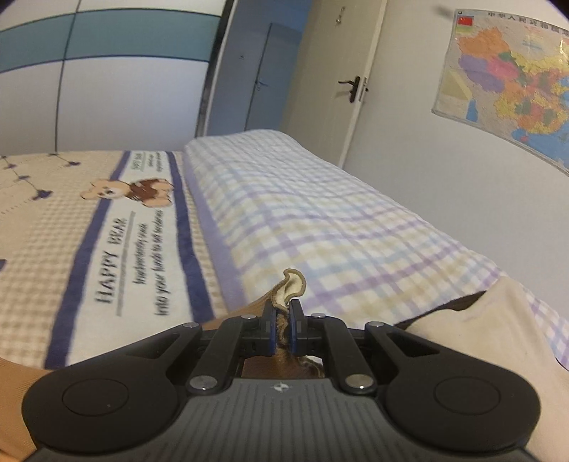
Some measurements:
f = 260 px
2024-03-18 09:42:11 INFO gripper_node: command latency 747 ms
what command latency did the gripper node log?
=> 747 ms
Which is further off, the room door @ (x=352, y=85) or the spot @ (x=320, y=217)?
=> room door
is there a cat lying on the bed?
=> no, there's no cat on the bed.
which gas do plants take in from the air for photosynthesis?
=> plants take in carbon dioxide for photosynthesis.
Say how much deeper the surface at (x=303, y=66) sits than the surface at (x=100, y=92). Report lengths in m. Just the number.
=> 0.870
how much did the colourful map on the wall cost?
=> can't tell from a photo
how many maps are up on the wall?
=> there's one map on the wall.
